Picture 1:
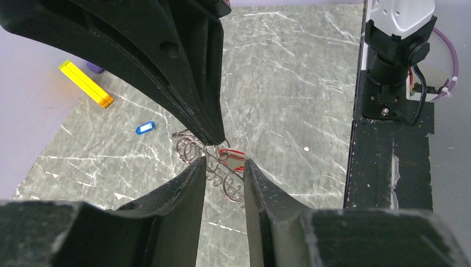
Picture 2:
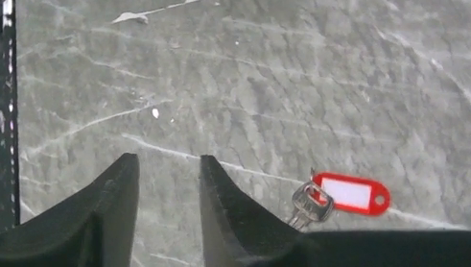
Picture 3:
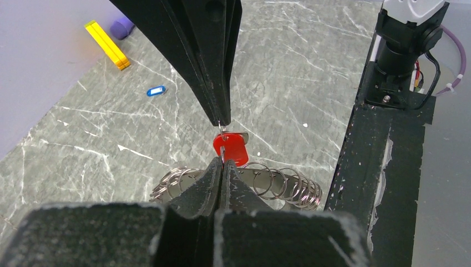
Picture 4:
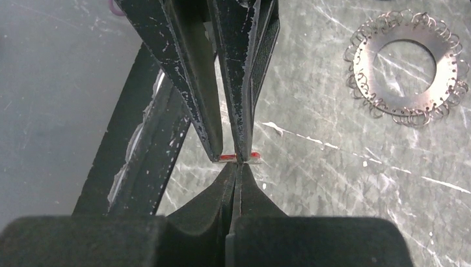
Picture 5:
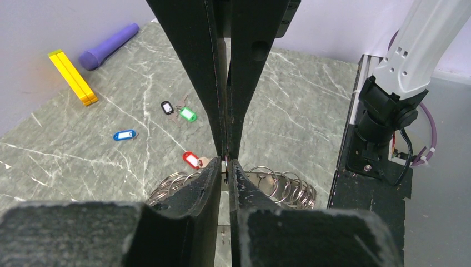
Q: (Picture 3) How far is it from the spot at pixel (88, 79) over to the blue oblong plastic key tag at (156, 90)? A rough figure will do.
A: 9 in.
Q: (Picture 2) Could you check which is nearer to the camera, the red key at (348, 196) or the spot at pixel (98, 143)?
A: The red key at (348, 196).
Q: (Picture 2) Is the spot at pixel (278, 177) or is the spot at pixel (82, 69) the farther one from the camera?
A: The spot at pixel (82, 69).
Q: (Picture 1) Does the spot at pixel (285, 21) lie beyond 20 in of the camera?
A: Yes.
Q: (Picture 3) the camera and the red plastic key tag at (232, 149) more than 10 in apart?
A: No.
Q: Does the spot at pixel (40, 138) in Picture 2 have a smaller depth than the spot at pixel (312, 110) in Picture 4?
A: Yes.
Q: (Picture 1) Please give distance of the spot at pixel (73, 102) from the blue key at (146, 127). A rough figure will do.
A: 11 in.
